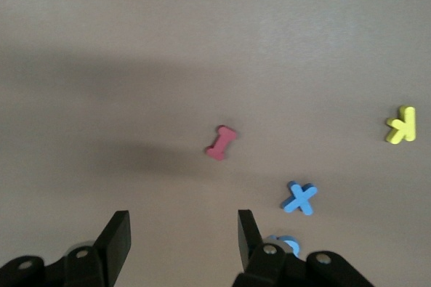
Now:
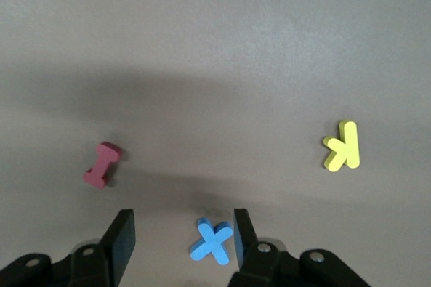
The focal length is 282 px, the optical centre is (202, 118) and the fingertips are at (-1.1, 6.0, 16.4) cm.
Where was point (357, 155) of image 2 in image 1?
[414, 132]
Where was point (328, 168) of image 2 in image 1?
[390, 142]
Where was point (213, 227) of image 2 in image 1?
[301, 187]
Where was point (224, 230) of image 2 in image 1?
[311, 189]
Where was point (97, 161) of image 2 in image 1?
[219, 140]
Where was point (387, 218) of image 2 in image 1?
out of view
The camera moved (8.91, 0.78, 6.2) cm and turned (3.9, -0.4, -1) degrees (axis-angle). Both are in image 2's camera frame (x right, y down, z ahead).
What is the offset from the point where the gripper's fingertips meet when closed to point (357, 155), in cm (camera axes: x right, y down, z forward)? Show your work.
Match in image 1: (414, 132)
Lens distortion: small
Without the rotation = (414, 132) rotated by (-3.9, 0.4, 1) degrees = (418, 155)
Parallax in x = 418 - 357 = 61 px
Pixels from centre = 418 - 202 = 216 px
Depth = (focal length * move right - pixels from centre * move ahead) / parallax = (282 * 8.91 - 216 * 6.2) / 61 = (2512.62 - 1339.2) / 61 = 1173.42 / 61 = 19.2 cm
Right of the camera = (x - centre x) * depth / focal length = (357 - 202) * 19.2 / 282 = 10.6 cm
Down from the camera = (y - centre y) * depth / focal length = (155 - 118) * 19.2 / 282 = 2.5 cm
From the fingertips = (right, down, depth) - fingertips = (10.6, 2.5, 19.2) - (-1.1, 6.0, 16.4) = (11.7, -3.5, 2.8) cm
If I closed now, would that point be between the fingertips? no
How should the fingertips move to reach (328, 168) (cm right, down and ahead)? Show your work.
Match in image 1: (390, 142)
Lens distortion: small
Without the rotation = (390, 142) rotated by (-3.9, 0.4, 1) degrees = (394, 165)
Parallax in x = 394 - 328 = 66 px
Pixels from centre = 394 - 202 = 192 px
Depth = (focal length * move right - pixels from centre * move ahead) / parallax = (282 * 8.91 - 192 * 6.2) / 66 = (2512.62 - 1190.4) / 66 = 1322.22 / 66 = 20.0 cm
Right of the camera = (x - centre x) * depth / focal length = (328 - 202) * 20.0 / 282 = 8.9 cm
Down from the camera = (y - centre y) * depth / focal length = (168 - 118) * 20.0 / 282 = 3.5 cm
From the fingertips = (right, down, depth) - fingertips = (8.9, 3.5, 20.0) - (-1.1, 6.0, 16.4) = (10.0, -2.5, 3.6) cm
If I closed now, would that point be between the fingertips? no
